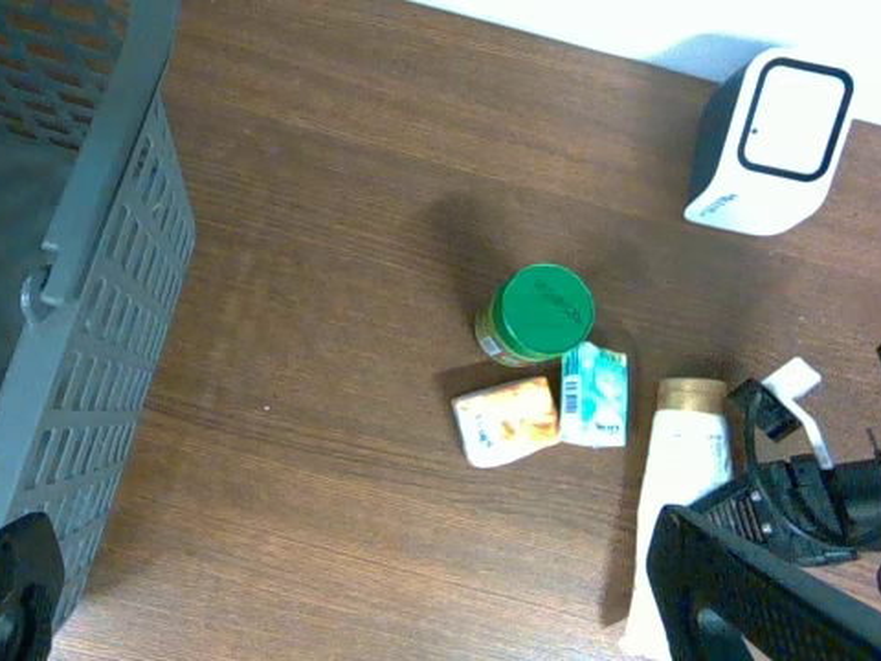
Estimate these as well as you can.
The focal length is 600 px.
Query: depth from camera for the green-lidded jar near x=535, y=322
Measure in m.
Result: 0.420 meters
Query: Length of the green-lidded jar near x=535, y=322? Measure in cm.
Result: 8.9 centimeters
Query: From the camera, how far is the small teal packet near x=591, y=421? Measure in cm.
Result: 45.4 centimeters
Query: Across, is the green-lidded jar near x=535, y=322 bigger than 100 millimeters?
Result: no
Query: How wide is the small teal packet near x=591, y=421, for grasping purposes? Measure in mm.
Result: 50 millimeters
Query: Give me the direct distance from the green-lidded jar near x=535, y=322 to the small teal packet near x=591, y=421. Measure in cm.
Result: 9.8 centimeters
